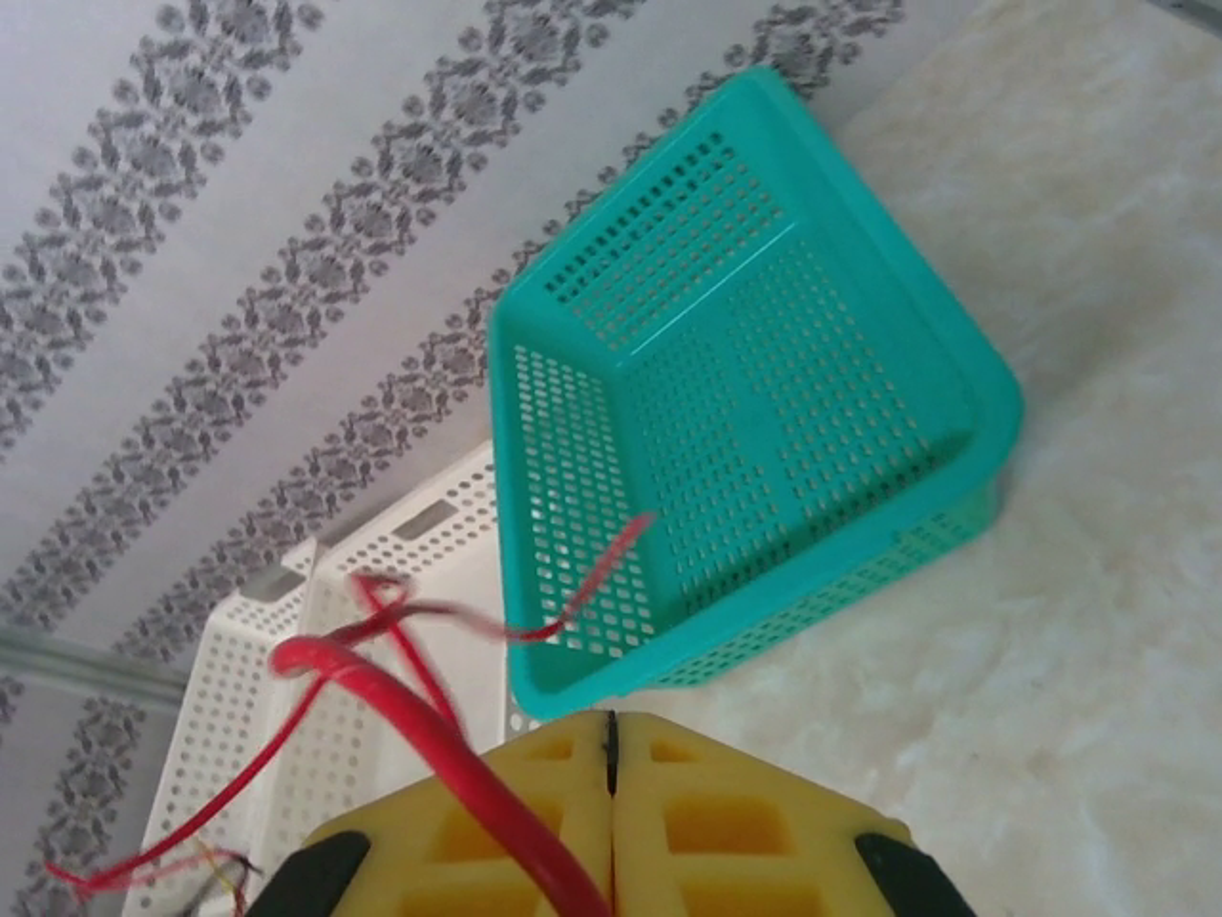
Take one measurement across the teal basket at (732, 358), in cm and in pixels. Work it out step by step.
Actual size ≈ 26.0 cm
Opposite edges: (504, 581), (919, 256)
Size in the image = √((919 − 504)² + (581 − 256)²) = 527 px
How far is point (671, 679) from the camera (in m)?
0.391
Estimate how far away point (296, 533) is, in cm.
80.0
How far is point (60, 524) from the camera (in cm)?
73.9
